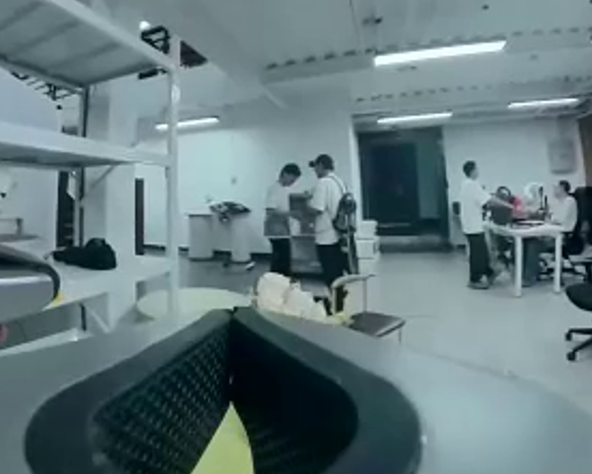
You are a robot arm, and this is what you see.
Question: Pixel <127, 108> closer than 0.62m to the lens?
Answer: no

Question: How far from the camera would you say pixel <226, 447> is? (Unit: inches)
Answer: 25.6in

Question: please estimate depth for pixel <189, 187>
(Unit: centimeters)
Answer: 503.9cm

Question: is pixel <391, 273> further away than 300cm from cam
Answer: yes

